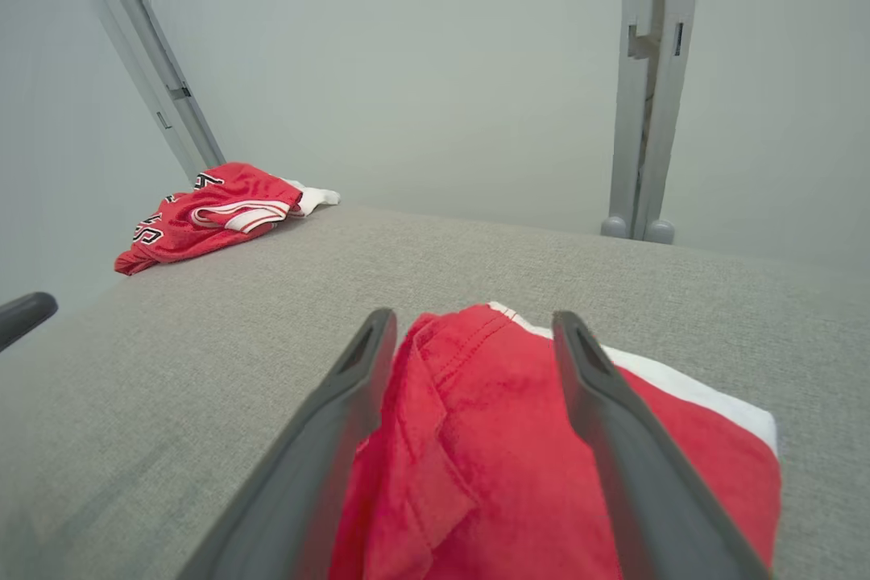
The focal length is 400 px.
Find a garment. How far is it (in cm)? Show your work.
Pixel: (242, 200)
Endpoints: (133, 236), (289, 184)
Apparent span = sqrt((289 - 133)**2 + (236 - 184)**2) = 164 px
Physical span ~ 19.9 cm
Depth = focal length * physical span / apparent span = 400 * 19.9 / 164 = 48.5 cm
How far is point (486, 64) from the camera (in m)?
0.594
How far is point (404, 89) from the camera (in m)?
0.679
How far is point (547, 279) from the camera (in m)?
0.318
